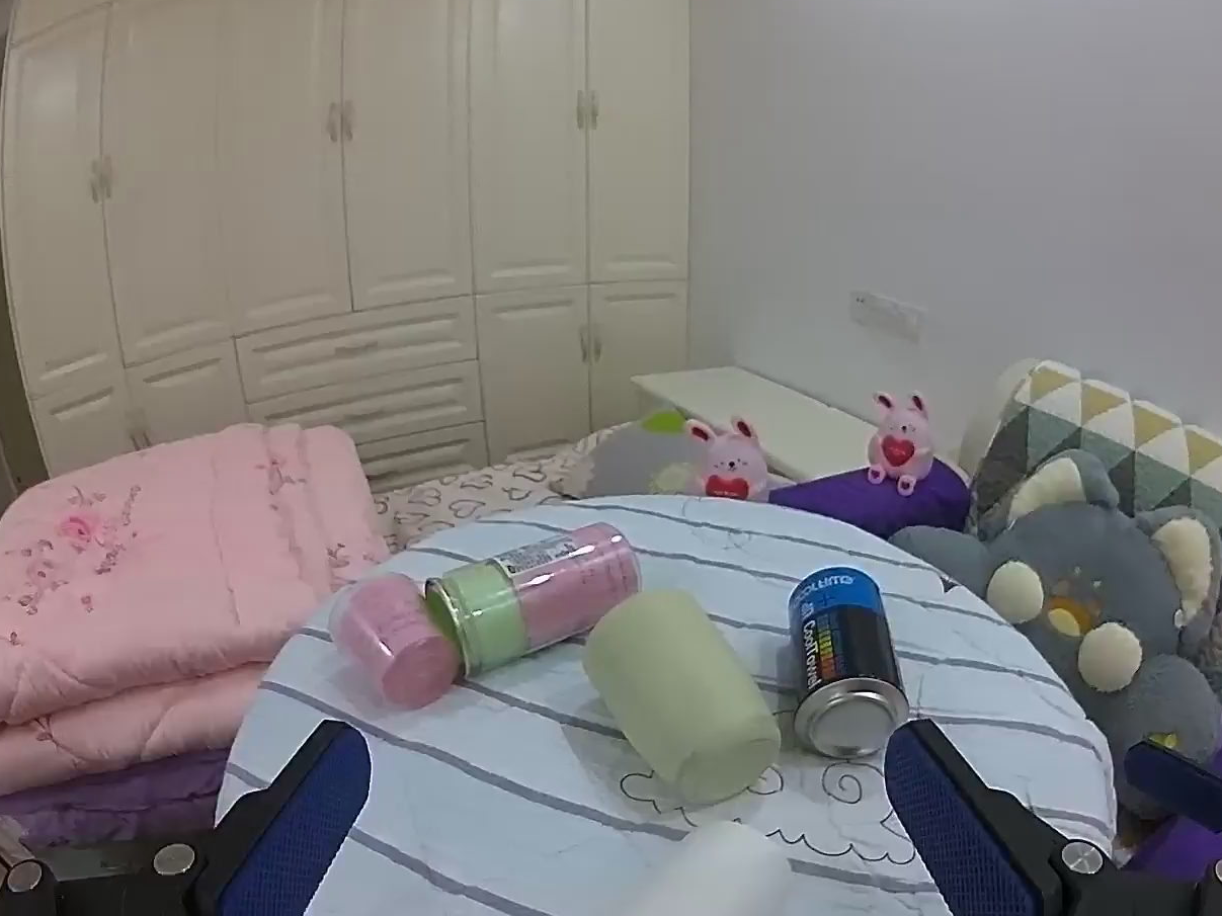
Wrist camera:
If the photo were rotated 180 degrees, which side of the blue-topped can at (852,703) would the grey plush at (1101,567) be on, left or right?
left
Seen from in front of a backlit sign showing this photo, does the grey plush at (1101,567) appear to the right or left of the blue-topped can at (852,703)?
right
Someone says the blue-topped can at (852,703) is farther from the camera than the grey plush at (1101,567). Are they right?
no
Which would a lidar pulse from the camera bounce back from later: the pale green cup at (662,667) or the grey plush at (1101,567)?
the grey plush
